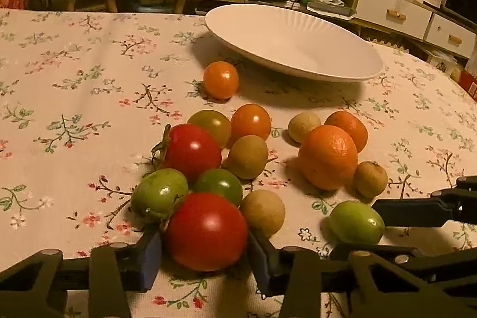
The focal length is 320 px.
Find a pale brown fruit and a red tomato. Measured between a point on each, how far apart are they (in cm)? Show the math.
Pale brown fruit: pixel (371, 179), depth: about 19.5 cm
Red tomato: pixel (206, 234), depth: about 13.3 cm
Gap across the image: about 11.5 cm
Depth gap = 19.5 - 13.3 = 6.2 cm
Straight-line distance = sqrt(gap across the image^2 + depth gap^2) = sqrt(11.5^2 + 6.2^2) = 13.1 cm
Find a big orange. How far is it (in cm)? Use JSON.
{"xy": [326, 158], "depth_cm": 19.0}
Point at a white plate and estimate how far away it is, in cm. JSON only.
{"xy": [286, 41], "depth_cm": 38.4}
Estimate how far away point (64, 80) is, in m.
0.27
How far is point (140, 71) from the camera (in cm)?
29.9
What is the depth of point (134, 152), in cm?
21.4
